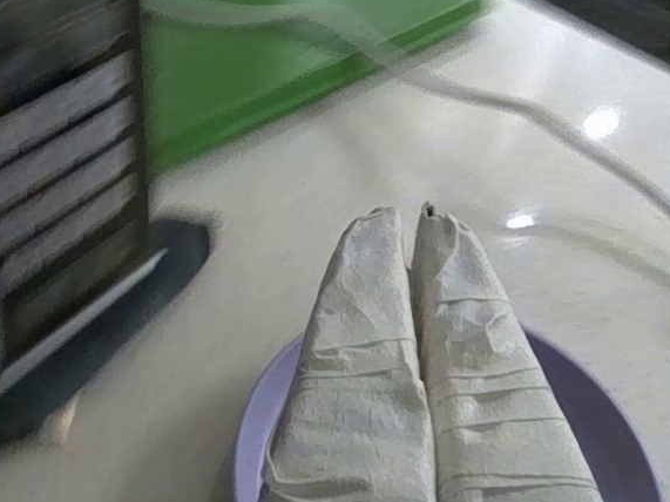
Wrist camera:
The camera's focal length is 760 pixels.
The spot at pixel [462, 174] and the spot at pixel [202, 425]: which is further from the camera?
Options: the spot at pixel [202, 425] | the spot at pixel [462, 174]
the spot at pixel [462, 174]
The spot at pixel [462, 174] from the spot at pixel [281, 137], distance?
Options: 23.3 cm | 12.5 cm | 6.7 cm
12.5 cm
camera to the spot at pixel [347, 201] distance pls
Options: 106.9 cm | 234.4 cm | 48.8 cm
48.8 cm
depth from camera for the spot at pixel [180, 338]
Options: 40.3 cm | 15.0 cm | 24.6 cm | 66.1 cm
40.3 cm
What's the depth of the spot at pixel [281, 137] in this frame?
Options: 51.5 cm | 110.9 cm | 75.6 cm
51.5 cm
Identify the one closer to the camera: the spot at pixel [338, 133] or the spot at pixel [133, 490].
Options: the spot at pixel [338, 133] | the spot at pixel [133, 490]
the spot at pixel [133, 490]
